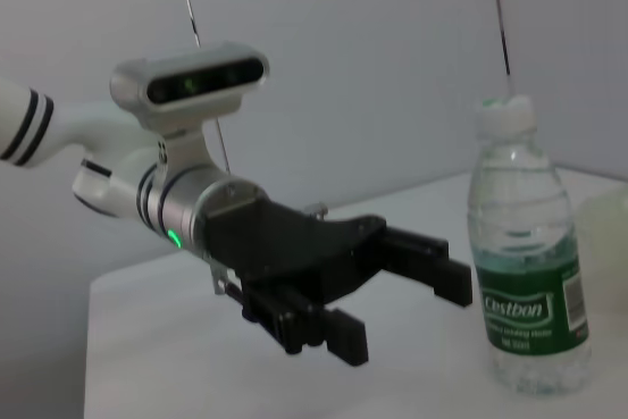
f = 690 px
The span of the bottle along its longest direction is 17 cm.
In camera coordinates, the bottle has a depth of 39 cm.
